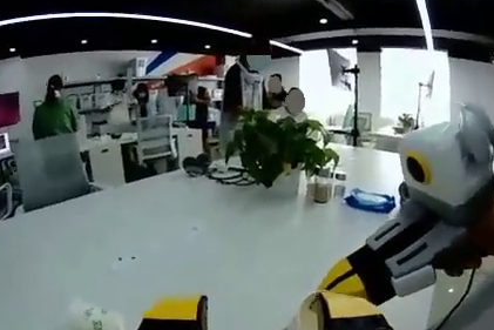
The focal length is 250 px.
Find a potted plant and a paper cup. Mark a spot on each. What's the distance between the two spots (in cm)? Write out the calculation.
Potted plant: at (275, 149), depth ≈ 76.8 cm
Paper cup: at (93, 321), depth ≈ 25.8 cm
Gap across the image ≈ 41.9 cm
Depth gap = 76.8 - 25.8 = 51.0 cm
Distance = sqrt(gap across the image^2 + depth gap^2) = sqrt(41.9^2 + 51.0^2) = 66.0 cm
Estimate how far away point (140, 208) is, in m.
0.792
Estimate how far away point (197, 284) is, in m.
0.450
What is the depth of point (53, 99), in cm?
156.2
